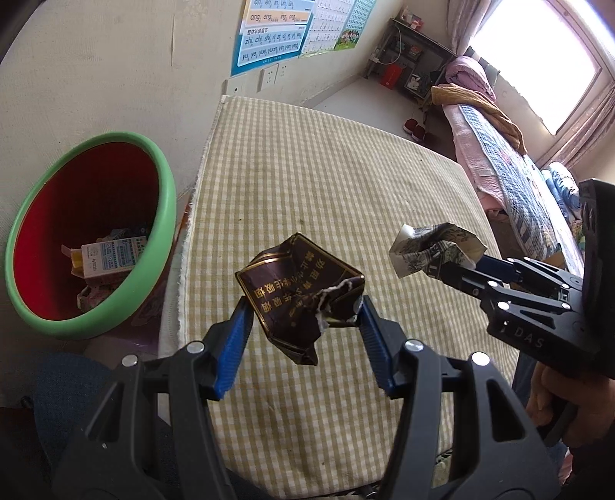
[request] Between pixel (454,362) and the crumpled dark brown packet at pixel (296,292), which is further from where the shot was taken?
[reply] the crumpled dark brown packet at pixel (296,292)
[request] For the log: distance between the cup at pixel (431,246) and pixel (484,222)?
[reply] 0.356 metres
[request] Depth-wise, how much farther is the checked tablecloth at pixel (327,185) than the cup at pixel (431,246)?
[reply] 0.130 metres
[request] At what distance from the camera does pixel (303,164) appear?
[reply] 0.301 metres
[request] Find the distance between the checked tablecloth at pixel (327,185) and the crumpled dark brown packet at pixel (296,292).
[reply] 0.211 metres
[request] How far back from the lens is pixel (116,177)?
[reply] 0.247 metres
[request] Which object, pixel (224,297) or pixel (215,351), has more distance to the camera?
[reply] pixel (224,297)
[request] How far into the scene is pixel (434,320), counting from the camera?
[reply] 0.243 metres
